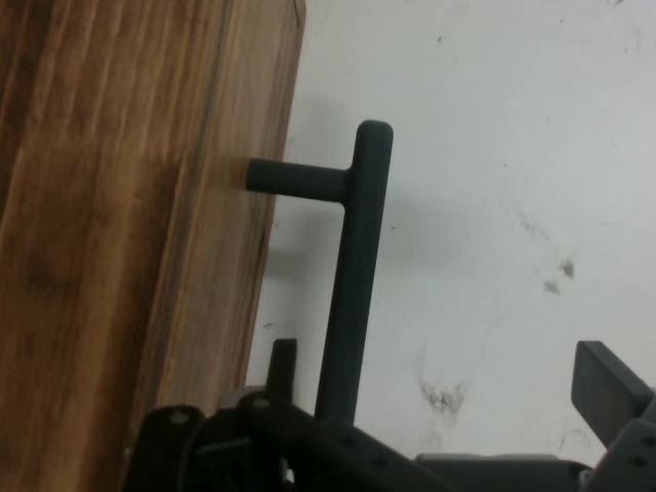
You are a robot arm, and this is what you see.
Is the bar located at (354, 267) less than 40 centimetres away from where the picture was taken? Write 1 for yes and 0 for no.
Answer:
1
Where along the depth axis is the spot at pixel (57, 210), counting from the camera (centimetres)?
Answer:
17.4 centimetres.
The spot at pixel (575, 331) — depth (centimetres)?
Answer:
29.4 centimetres.
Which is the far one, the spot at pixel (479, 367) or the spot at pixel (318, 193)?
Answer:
The spot at pixel (479, 367).
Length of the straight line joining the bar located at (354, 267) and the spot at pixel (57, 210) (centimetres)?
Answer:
10.3 centimetres.
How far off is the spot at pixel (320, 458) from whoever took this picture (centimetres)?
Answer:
10.7 centimetres.
